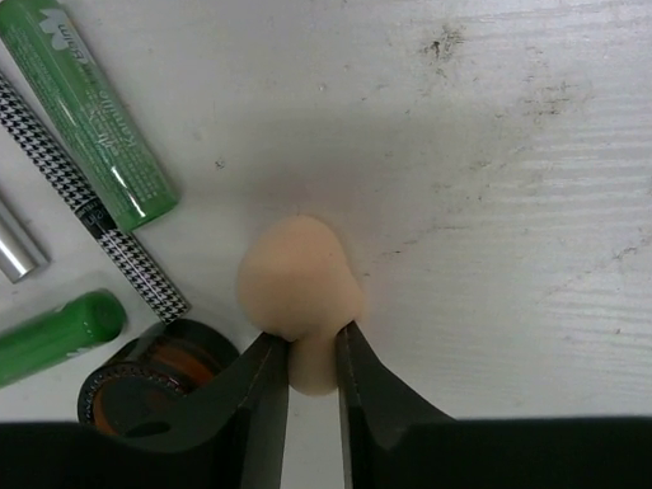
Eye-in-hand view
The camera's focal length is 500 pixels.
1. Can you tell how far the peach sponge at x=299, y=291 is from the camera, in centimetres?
14.4 centimetres
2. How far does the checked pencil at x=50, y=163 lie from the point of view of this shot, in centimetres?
15.6 centimetres
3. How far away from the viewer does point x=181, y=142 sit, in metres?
0.152 metres
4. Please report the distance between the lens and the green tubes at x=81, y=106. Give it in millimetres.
139 millimetres
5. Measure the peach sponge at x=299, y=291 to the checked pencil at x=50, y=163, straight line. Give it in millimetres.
87 millimetres
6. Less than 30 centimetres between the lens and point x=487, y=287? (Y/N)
Y
